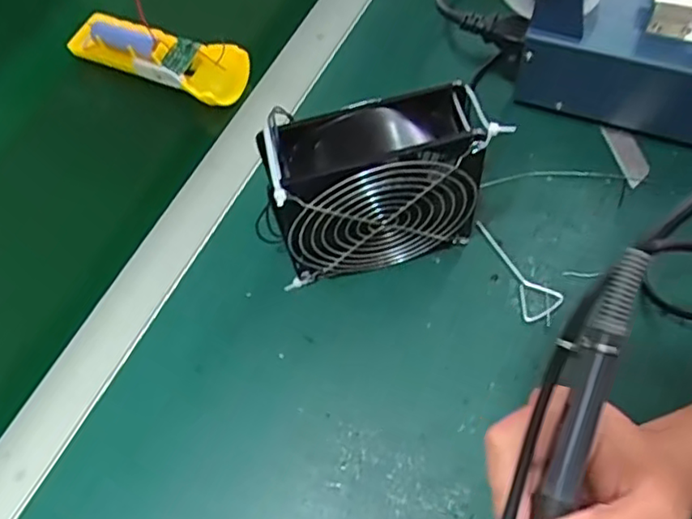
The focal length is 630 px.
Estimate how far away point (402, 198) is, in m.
0.36
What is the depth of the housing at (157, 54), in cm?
52.4
